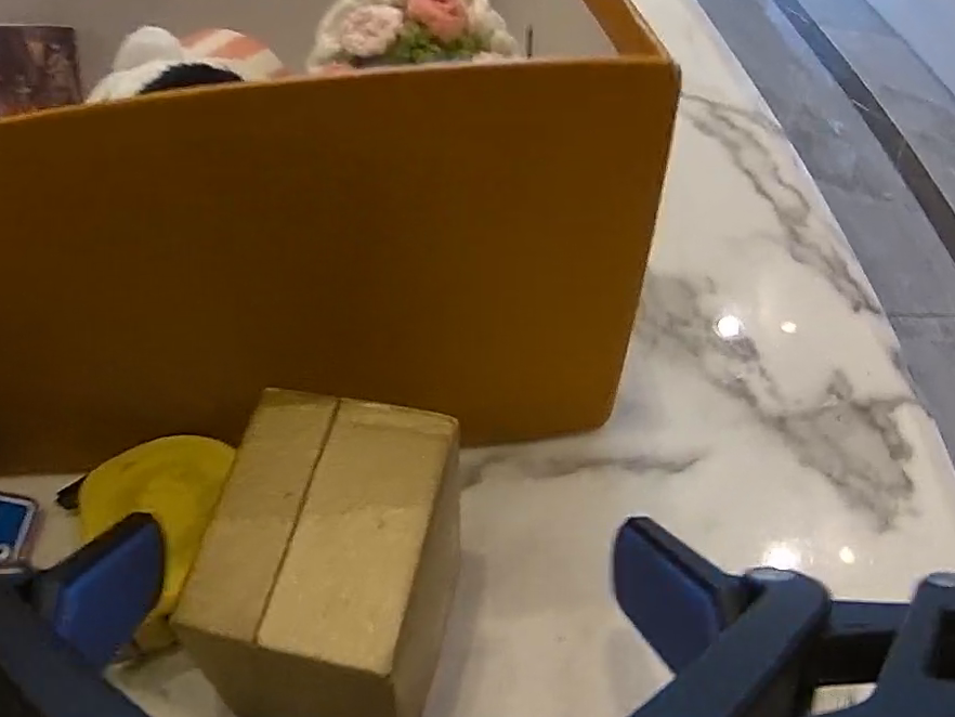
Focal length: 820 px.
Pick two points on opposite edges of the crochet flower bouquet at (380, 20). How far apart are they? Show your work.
Physical size ~ 5.2 cm
Endpoints: (317, 25), (499, 12)
Size in the image = sqrt((499 - 317)**2 + (25 - 12)**2) = 182 px
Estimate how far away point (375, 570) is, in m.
0.142
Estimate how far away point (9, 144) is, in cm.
14.7
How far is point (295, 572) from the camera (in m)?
0.142
